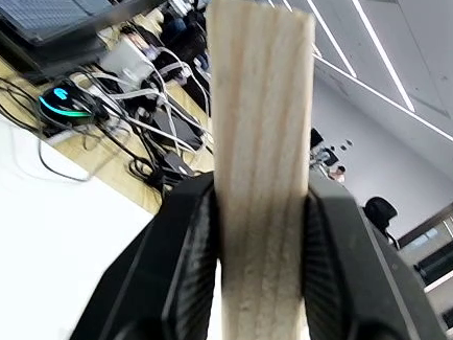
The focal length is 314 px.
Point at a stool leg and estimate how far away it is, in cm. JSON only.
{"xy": [259, 174], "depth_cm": 7.7}
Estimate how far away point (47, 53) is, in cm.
49.2
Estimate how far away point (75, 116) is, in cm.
44.8
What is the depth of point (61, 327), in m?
0.27
